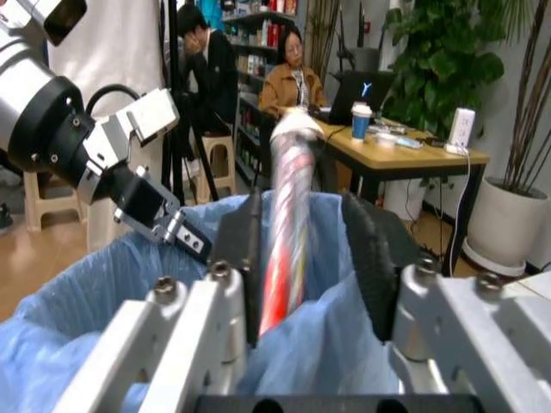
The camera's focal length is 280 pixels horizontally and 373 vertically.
**Check whether point column 32, row 282 lies at a greater depth than point column 323, row 54. True or false?**
False.

**camera to point column 430, row 95 distance pls
In cm, please. Leave out the unit.**
213

**Which is nearest the camera out of point column 528, row 218 and point column 513, row 114?**
point column 528, row 218

**How far off is point column 467, row 157 from whoever took this picture? In cm, please. Leave out the unit.**
135

**Measure how far point column 249, row 111 and point column 467, row 157 are from each other. In cm, please. Leave out the unit.**
194

**What's the distance from my viewpoint to point column 249, row 111? In cm, please. Leave out the unit.**
278

**Can you estimate how far point column 32, row 282 is from point column 323, row 54? In cm, please. Leave out the unit.**
322

